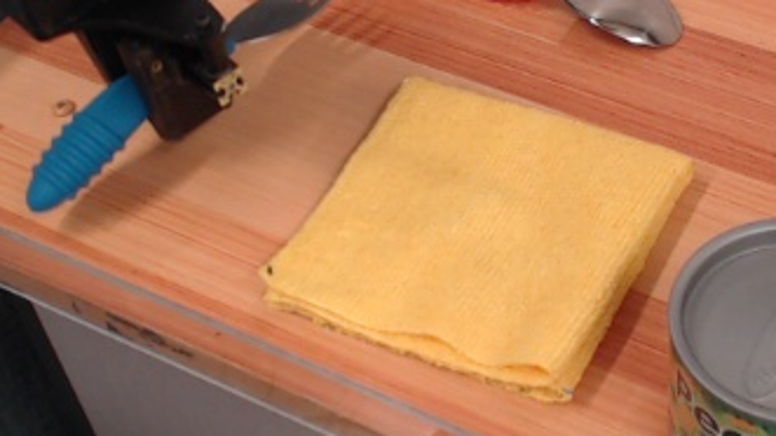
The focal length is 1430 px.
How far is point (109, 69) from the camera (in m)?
0.48
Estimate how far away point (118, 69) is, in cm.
48.1
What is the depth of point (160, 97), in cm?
44.2
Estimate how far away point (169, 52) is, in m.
0.43
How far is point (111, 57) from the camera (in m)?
0.48
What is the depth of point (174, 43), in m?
0.43
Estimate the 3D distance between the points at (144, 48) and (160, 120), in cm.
3.5
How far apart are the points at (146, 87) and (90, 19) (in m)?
0.03
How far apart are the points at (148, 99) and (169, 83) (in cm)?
1.3
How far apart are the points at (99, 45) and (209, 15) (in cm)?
7.5
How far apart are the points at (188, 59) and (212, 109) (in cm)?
4.7
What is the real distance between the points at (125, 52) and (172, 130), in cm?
3.4
